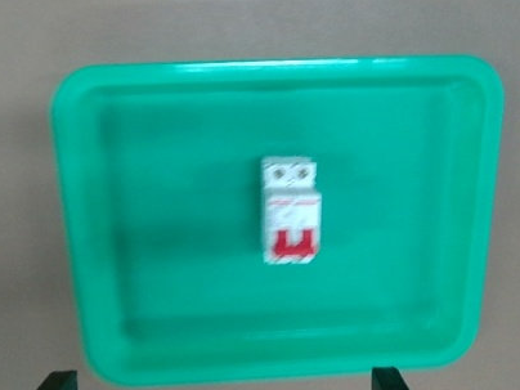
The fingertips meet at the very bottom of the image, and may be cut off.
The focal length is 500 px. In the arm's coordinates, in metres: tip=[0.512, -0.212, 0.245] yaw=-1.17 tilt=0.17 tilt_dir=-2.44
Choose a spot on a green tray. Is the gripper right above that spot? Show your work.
Green tray: pixel (161, 143)
Spot straight below the gripper: (225, 186)
Offset right in the image ≈ -0.050 m
Offset up in the image ≈ 0.035 m
Image right, in the arm's axes = (cos(yaw), sin(yaw)) = (cos(-1.17), sin(-1.17)) = (0.390, -0.921)
Image up, in the arm's axes = (-sin(yaw), cos(yaw)) = (0.921, 0.390)
Move = offset right · image right + offset up · image up = -0.050 · (0.390, -0.921) + 0.035 · (0.921, 0.390) = (0.013, 0.060) m
Target = tip + move = (0.512, -0.212) + (0.013, 0.060) = (0.525, -0.152) m
Distance to move = √(0.013² + 0.060²) = 0.061 m
Lined up (within 0.02 m)? 0.061 ≥ 0.02, so no
